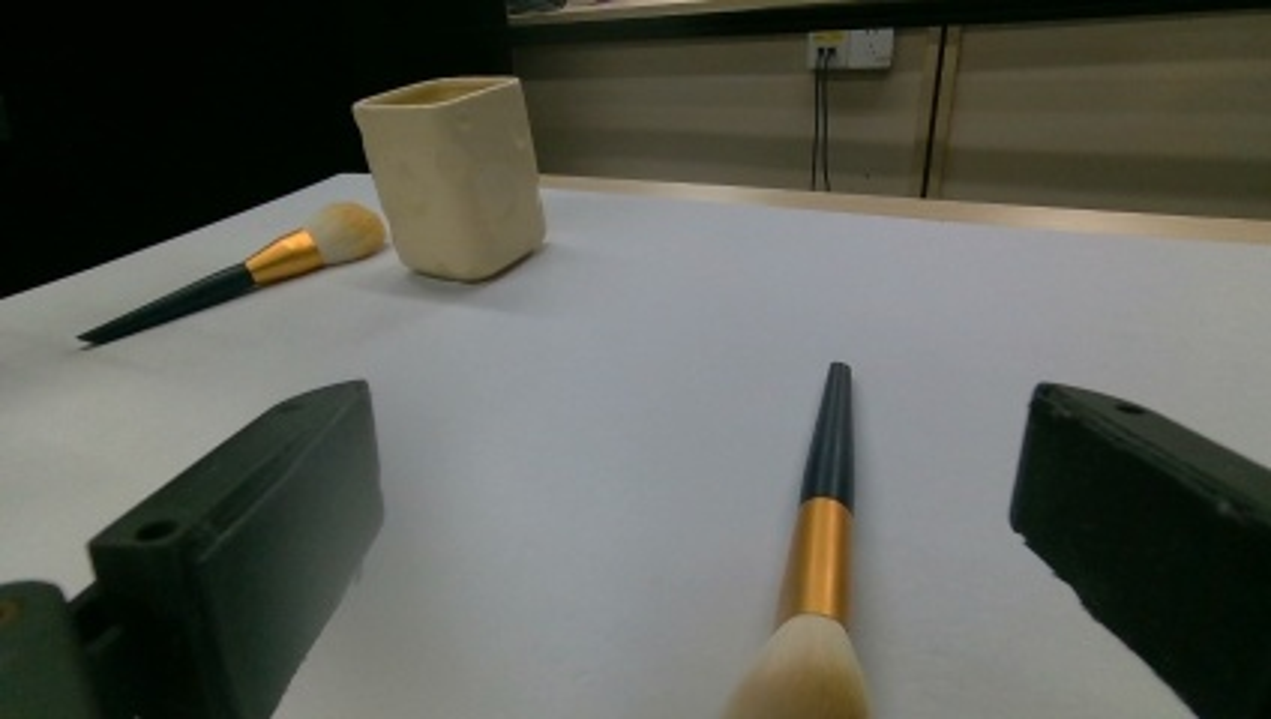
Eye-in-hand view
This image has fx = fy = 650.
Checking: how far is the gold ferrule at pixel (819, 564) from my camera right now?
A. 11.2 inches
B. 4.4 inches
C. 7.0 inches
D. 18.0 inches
C
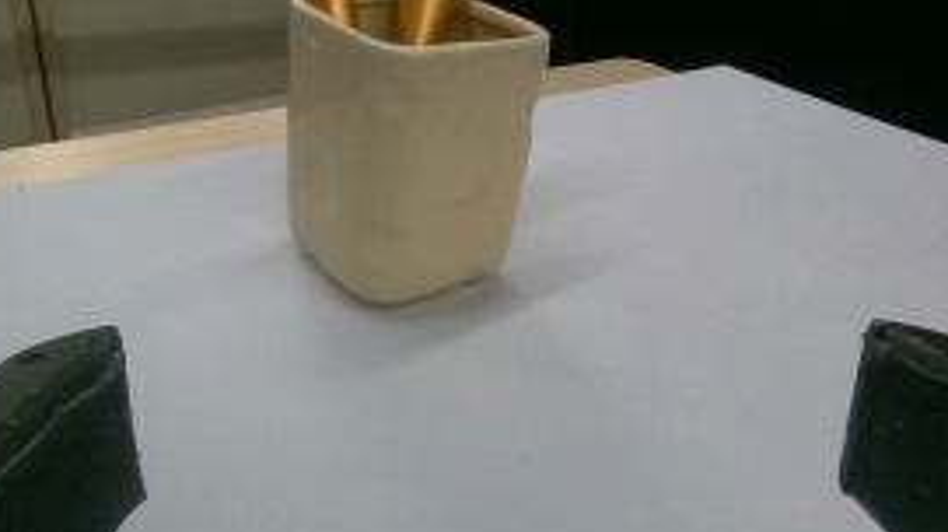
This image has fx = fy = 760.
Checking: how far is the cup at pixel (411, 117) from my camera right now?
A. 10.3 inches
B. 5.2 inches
A
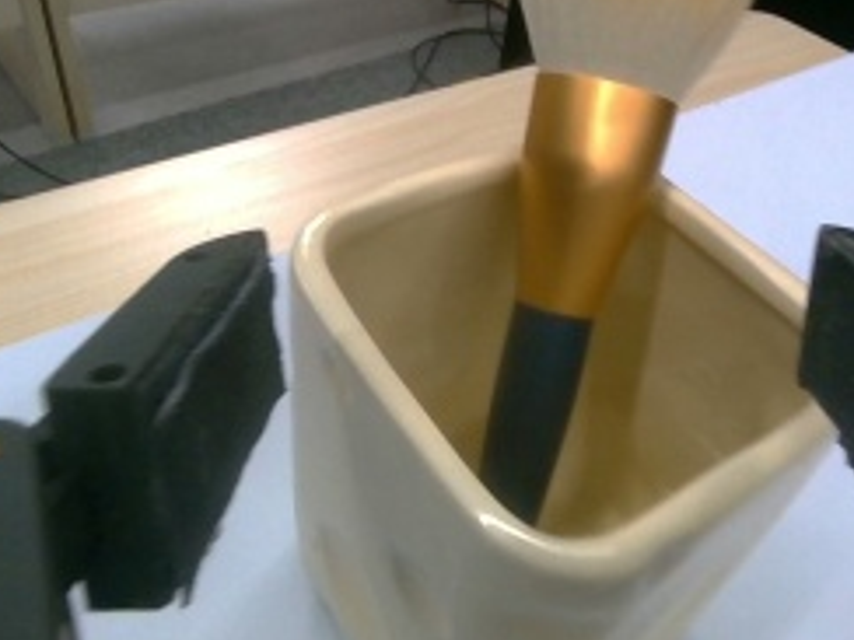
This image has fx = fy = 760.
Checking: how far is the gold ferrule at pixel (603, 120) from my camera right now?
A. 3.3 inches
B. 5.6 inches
B
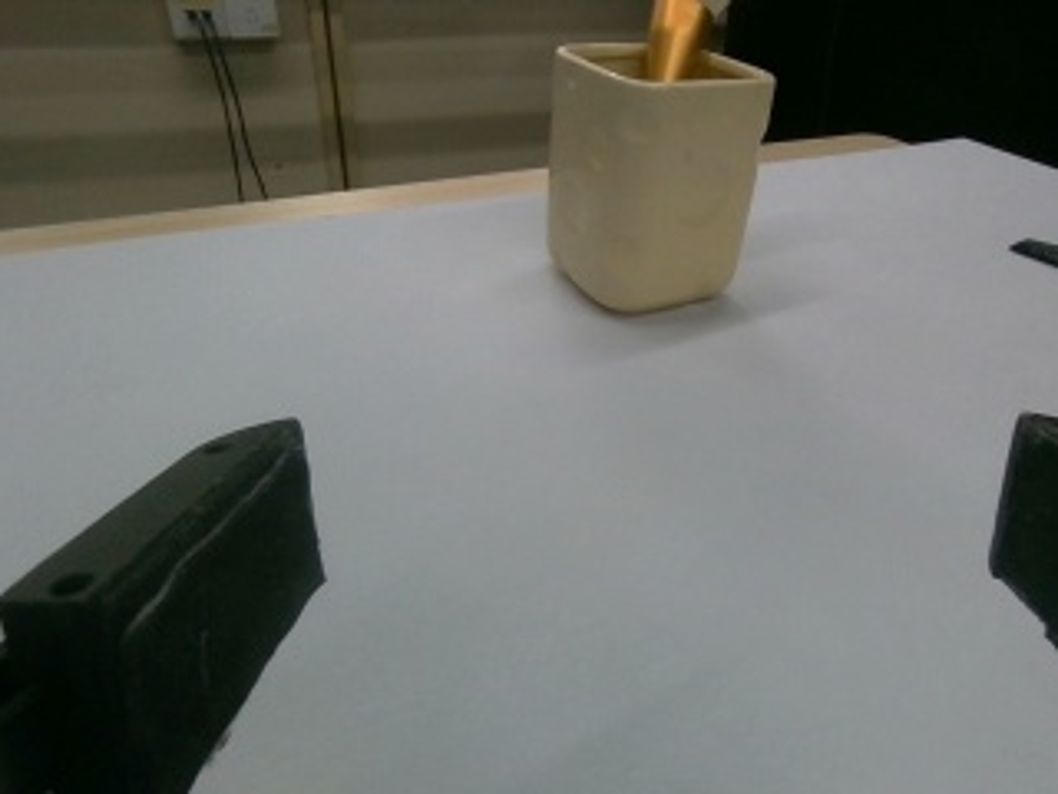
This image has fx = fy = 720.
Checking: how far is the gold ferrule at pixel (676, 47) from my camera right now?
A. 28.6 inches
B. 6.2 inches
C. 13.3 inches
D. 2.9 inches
C
